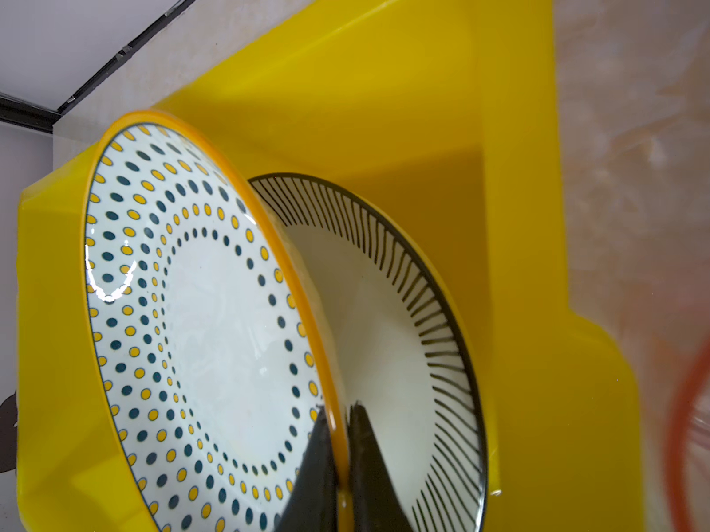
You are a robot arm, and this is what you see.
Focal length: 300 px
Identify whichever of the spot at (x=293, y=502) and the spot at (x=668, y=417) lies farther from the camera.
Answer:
The spot at (x=668, y=417).
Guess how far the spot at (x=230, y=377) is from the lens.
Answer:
6.1 inches.
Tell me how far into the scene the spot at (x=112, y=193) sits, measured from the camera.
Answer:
5.9 inches.
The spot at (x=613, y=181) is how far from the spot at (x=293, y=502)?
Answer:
6.0 inches.
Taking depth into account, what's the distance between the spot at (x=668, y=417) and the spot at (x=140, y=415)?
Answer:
10.2 inches.
